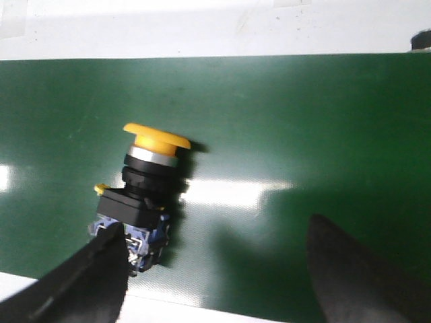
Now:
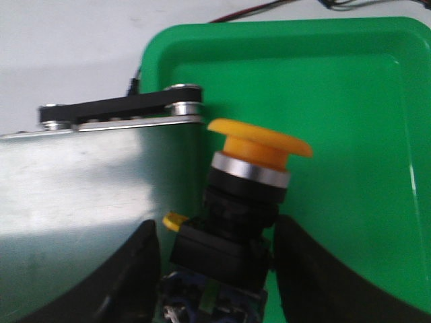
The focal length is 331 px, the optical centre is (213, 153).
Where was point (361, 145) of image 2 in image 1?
out of view
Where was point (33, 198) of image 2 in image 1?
out of view
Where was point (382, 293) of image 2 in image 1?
on the gripper
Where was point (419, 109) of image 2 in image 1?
out of view
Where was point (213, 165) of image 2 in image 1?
moved
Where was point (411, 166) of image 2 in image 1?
out of view
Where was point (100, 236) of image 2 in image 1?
out of view
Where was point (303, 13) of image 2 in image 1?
out of view
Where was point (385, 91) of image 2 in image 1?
out of view
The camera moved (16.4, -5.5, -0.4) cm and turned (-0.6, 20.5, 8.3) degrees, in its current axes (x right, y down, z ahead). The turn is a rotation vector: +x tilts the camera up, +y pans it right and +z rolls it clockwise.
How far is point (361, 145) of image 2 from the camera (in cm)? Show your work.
Match in image 1: out of view, so can't triangulate
Depth by eye ~ 30.2 cm
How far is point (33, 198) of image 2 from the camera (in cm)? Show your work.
Match in image 1: out of view, so can't triangulate
Depth by eye ~ 20.7 cm
